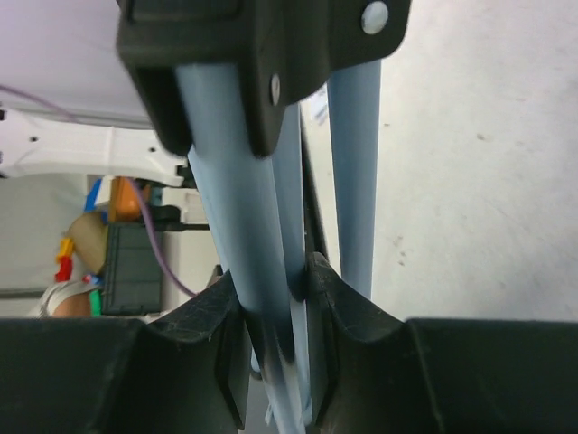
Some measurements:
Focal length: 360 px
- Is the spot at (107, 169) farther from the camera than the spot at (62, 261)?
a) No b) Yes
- a
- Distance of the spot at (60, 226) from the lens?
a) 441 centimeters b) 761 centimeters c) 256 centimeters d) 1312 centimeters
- c
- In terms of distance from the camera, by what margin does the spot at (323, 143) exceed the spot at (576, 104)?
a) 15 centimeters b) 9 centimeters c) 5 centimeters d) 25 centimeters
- d
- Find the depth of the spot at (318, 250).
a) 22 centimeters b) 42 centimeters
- b
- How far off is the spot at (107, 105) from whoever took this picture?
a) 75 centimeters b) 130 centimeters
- a
